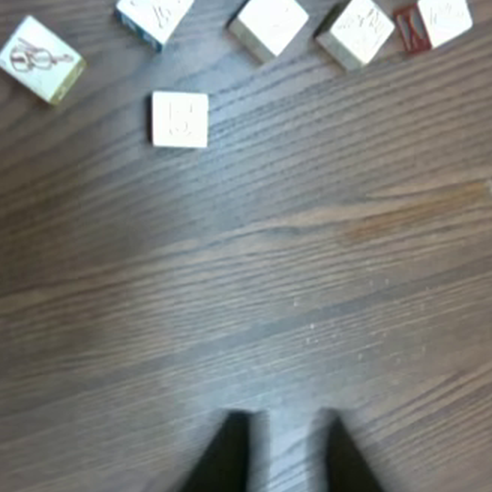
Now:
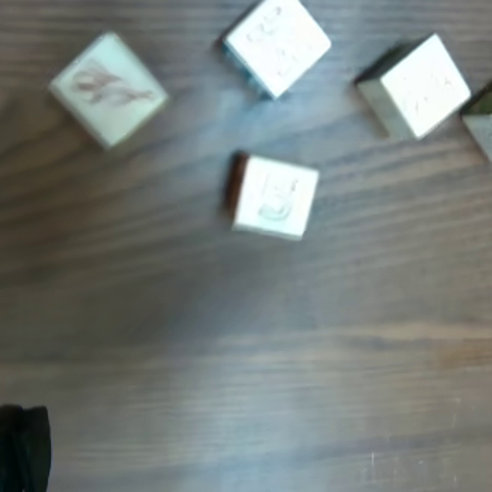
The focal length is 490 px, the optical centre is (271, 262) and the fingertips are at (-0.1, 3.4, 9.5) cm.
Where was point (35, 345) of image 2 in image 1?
[23, 278]
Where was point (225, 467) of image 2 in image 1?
[195, 354]
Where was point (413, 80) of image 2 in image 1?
[261, 12]
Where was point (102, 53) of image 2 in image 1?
[26, 31]
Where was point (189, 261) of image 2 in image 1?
[129, 188]
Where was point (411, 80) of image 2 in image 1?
[260, 13]
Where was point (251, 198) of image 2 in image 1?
[161, 123]
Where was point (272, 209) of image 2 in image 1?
[178, 128]
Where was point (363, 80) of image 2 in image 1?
[230, 22]
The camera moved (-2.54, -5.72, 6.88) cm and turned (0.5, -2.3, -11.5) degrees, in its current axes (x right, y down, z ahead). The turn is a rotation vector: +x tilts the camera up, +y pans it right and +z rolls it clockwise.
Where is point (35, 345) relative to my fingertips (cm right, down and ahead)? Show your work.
Same point in image 1: (23, 278)
Lens distortion: small
With the camera's turn undone = (23, 278) rotated by (-0.5, 2.3, 11.5) degrees = (48, 235)
Shift in y = 235 - 345 = -110 px
Pixels from centre = 235 - 262 = -27 px
Depth = (focal length * move down - pixels from centre * move ahead) / shift = (490 * (-5.72) - (-27) * 6.88) / (-110) = (-2802.8 - (-185.76)) / (-110) = -2617.04 / (-110) = 23.8 cm
Right of the camera: about -11.6 cm
Down from the camera: about 4.1 cm
Offset = (right, down, depth) - fingertips = (-11.6, 4.1, 23.8) - (-0.1, 3.4, 9.5) = (-11.5, 0.7, 14.3) cm
Between the fingers? no
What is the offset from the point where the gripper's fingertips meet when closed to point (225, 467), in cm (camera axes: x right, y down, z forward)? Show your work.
Same point in image 1: (195, 354)
Lens distortion: small
With the camera's turn undone = (195, 354) rotated by (-0.5, 2.3, 11.5) degrees = (198, 343)
Shift in y = 343 - 467 = -124 px
Pixels from centre = 343 - 262 = 81 px
Depth = (focal length * move down - pixels from centre * move ahead) / shift = (490 * (-5.72) - 81 * 6.88) / (-124) = (-2802.8 - 557.28) / (-124) = -3360.08 / (-124) = 27.1 cm
Right of the camera = (x - centre x) * depth / focal length = (225 - 271) * 27.1 / 490 = -2.5 cm
Down from the camera = (y - centre y) * depth / focal length = (467 - 262) * 27.1 / 490 = 11.3 cm
Offset = (right, down, depth) - fingertips = (-2.5, 11.3, 27.1) - (-0.1, 3.4, 9.5) = (-2.4, 7.9, 17.6) cm
Between the fingers? no
